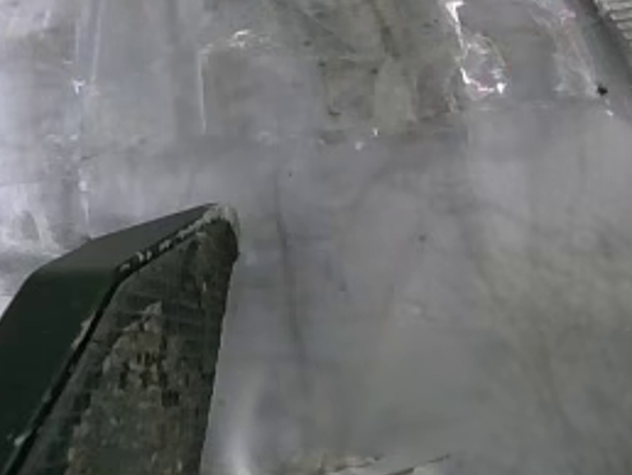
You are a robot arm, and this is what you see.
### The spot at (x=434, y=351) is how far from the camera?
9.2 centimetres

### What is the distance between the camera and the spot at (x=373, y=226)?
10.1 centimetres

### Compared with the spot at (x=290, y=20), is the spot at (x=564, y=437) farther from the camera? Write 1 for yes and 0 for no.
0

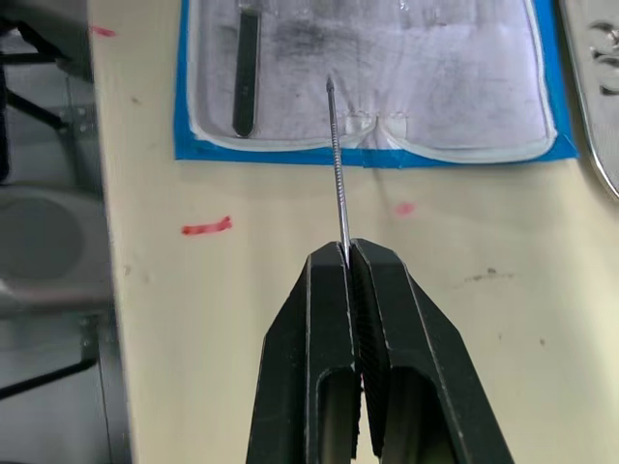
### The spot at (x=20, y=344) is how far from the camera?
76.2 centimetres

### What is the distance between the camera and the spot at (x=153, y=29)?
16.8 centimetres

### Compared with the spot at (x=391, y=271), is the spot at (x=206, y=132) farther from the camera? Write 1 for yes and 0 for no.
1

